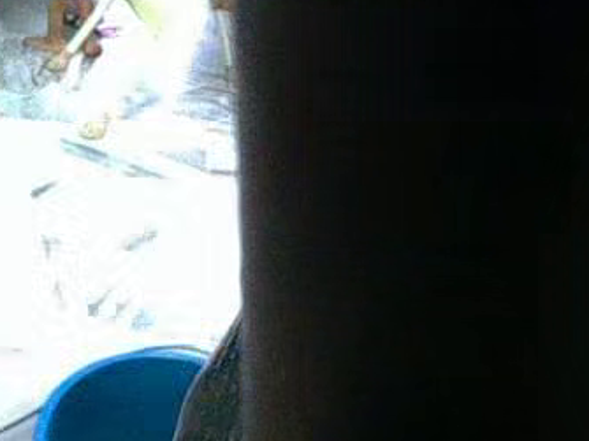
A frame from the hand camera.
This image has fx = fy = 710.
Prompt: From where this photo was taken, how far away is the dark pole at pixel (456, 208)?
1. 0.25 m 2. 0.12 m 3. 0.06 m
Response: 3. 0.06 m

Prompt: Check whether the distance from the camera to the point at (39, 339) exceeds 2 m.
1. Yes 2. No
Response: 2. No

Prompt: How far is the point at (405, 357) from where the picture was taken?
1. 0.09 m 2. 0.06 m
Response: 2. 0.06 m

Prompt: What's the straight distance from the point at (39, 339) over to the dark pole at pixel (456, 208)?
1. 0.71 m 2. 1.23 m 3. 0.41 m
Response: 2. 1.23 m

Prompt: Is it the point at (125, 369) or the point at (489, 53) that's closer to the camera?
1. the point at (125, 369) 2. the point at (489, 53)
Response: 2. the point at (489, 53)

Prompt: How far does the point at (458, 415) lie from the point of view of this shot?
1. 0.11 m 2. 0.06 m 3. 0.04 m
Response: 2. 0.06 m

Prompt: what is distance of the point at (449, 366) to the camera
1. 0.06 m 2. 0.04 m
Response: 1. 0.06 m

